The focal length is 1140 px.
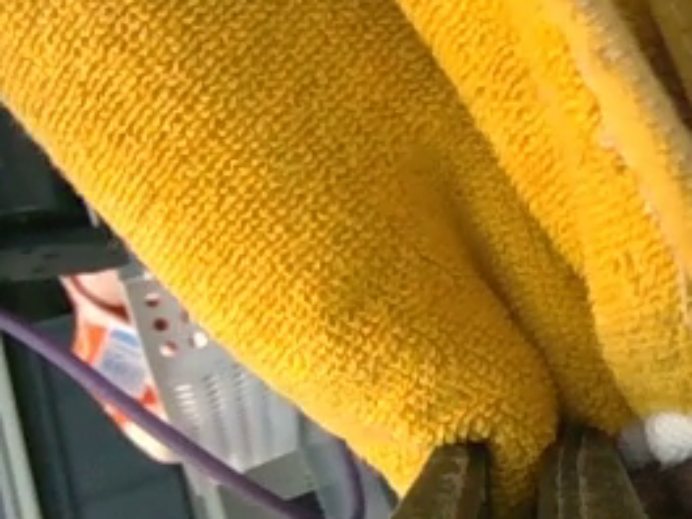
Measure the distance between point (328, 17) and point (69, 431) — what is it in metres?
2.478

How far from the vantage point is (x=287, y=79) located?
132 millimetres

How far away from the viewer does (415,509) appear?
0.110m

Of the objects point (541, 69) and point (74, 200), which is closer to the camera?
point (541, 69)

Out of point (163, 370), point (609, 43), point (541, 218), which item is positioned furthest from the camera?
point (163, 370)

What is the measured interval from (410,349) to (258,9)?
0.137 feet

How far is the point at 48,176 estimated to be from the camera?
0.465 metres

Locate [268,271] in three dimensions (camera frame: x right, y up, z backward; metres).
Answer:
(-0.008, -0.001, -0.133)

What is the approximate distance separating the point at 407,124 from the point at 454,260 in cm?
1.7

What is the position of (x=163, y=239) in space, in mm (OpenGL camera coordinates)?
(-20, 2, -139)

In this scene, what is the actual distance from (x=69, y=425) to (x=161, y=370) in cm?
191.8

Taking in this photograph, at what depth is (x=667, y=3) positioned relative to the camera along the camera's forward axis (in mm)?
103

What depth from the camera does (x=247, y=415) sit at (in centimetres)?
73.4

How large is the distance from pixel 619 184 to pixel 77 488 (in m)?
2.483

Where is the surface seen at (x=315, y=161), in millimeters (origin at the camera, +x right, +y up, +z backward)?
(-3, 11, -131)

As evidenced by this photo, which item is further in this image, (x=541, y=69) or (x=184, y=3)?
(x=184, y=3)

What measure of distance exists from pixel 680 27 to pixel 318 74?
0.044m

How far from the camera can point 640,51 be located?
94mm

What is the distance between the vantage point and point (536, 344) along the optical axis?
13.5cm

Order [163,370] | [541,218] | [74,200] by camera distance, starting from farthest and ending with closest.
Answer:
[163,370], [74,200], [541,218]

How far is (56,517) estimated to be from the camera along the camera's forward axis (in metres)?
2.456

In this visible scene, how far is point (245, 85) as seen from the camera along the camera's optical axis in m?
0.132
